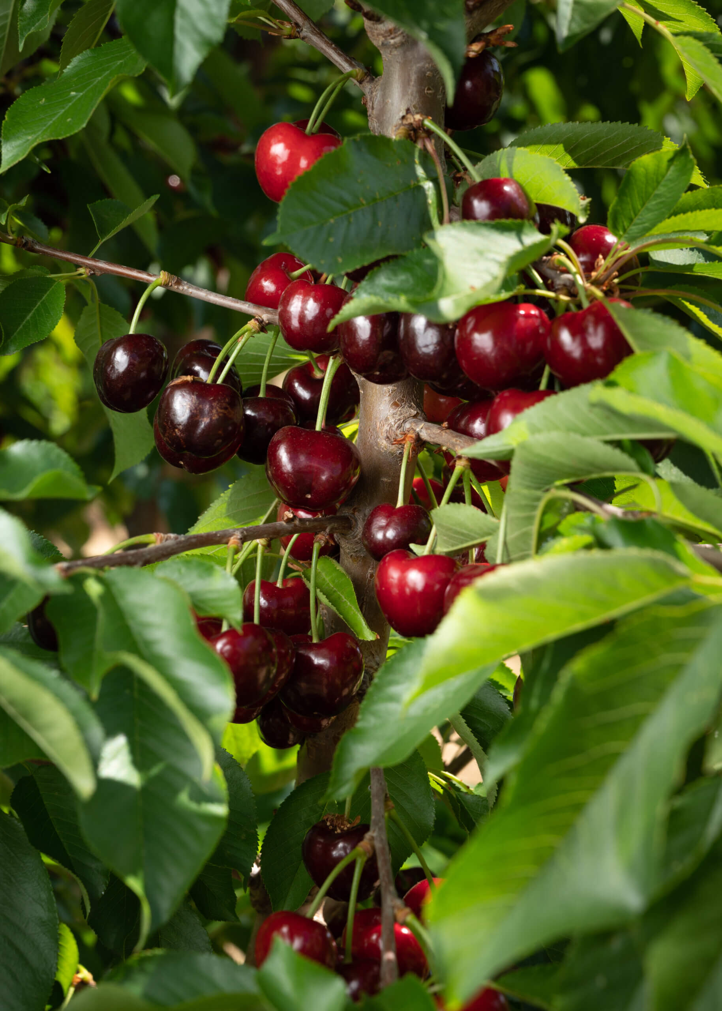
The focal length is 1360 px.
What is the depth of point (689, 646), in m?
0.281
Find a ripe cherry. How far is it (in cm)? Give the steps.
Location: (312, 467)
Endpoints: (266, 459), (358, 475)
Apparent size = sqrt((358 - 266)^2 + (475 - 459)^2) = 93 px
True size ≈ 2.8 cm
Distance = focal length * true size / apparent size = 1360 * 2.8 / 93 = 40.9 cm
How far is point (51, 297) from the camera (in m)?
0.452
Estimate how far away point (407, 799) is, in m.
0.428
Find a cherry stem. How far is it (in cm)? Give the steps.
Location: (333, 878)
Endpoints: (306, 915), (359, 846)
Apparent size = sqrt((359 - 306)^2 + (915 - 846)^2) = 87 px
True size ≈ 2.3 cm
Distance = focal length * true size / apparent size = 1360 * 2.3 / 87 = 36.0 cm
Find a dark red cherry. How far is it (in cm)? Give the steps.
Location: (501, 343)
Endpoints: (460, 365), (547, 316)
Apparent size = sqrt((547 - 460)^2 + (365 - 316)^2) = 100 px
True size ≈ 2.7 cm
Distance = focal length * true size / apparent size = 1360 * 2.7 / 100 = 36.7 cm
